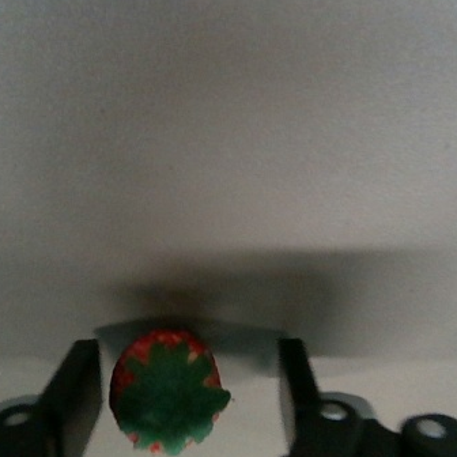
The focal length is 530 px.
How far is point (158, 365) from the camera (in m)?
0.137
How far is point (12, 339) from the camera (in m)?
0.158
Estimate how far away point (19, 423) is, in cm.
11.1
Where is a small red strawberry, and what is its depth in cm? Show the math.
Location: (167, 397)
Opposite edges: (139, 337), (191, 442)
Span in the image = sqrt((191 - 139)^2 + (442 - 337)^2) = 117 px
Actual span ≈ 3.0 cm
Distance from the camera = focal length * actual span / span in the image = 530 * 3.0 / 117 = 13.6 cm
